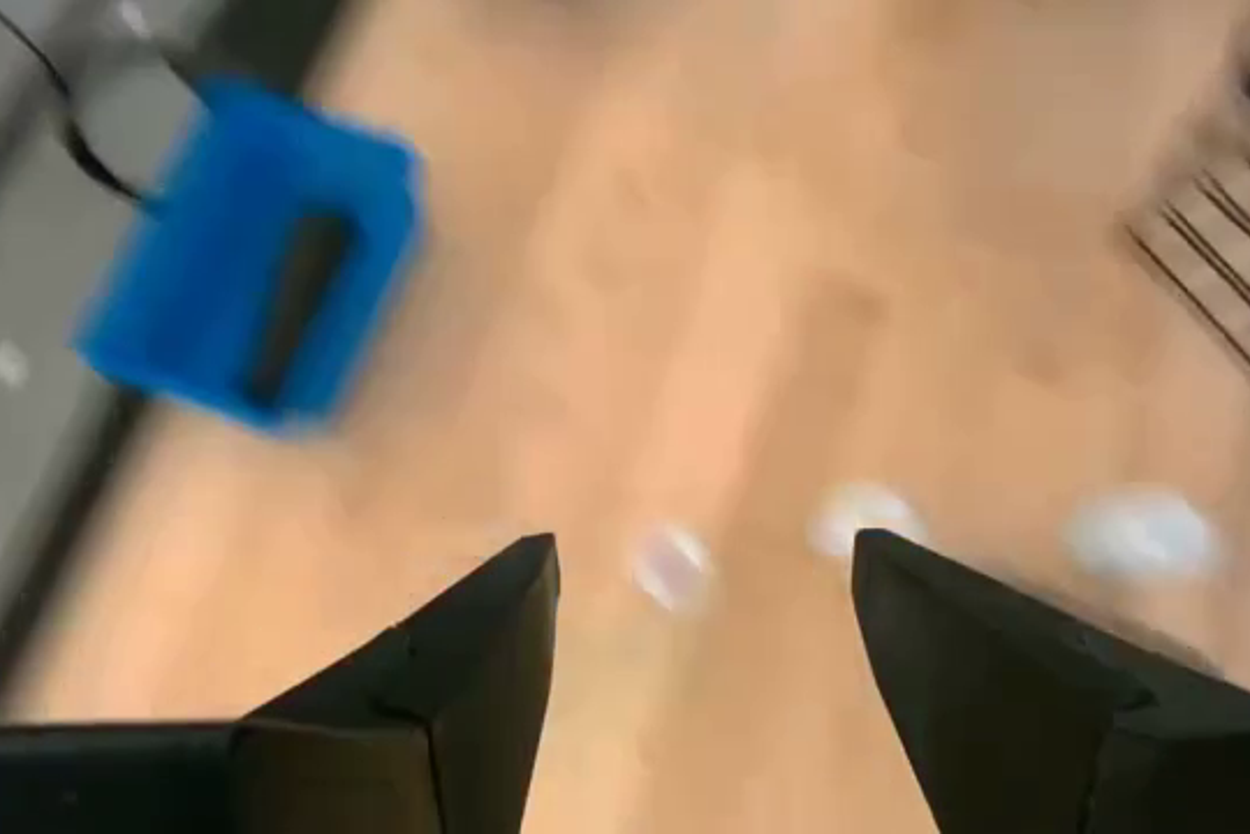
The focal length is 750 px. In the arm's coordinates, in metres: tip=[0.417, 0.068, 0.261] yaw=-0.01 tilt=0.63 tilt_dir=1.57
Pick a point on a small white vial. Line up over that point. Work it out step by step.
Small white vial: at (670, 564)
Spot straight below the gripper: (663, 617)
Offset right in the image ≈ 0.004 m
Offset up in the image ≈ 0.025 m
Image right, in the arm's axes = (cos(yaw), sin(yaw)) = (cos(-0.01), sin(-0.01)) = (1.000, -0.010)
Image up, in the arm's axes = (-sin(yaw), cos(yaw)) = (0.010, 1.000)
Move = offset right · image right + offset up · image up = 0.004 · (1.000, -0.010) + 0.025 · (0.010, 1.000) = (0.004, 0.025) m
Target = tip + move = (0.417, 0.068) + (0.004, 0.025) = (0.421, 0.093) m
Length of the move = √(0.004² + 0.025²) = 0.025 m
Lined up before moving (within 0.02 m)? 0.025 ≥ 0.02, so no
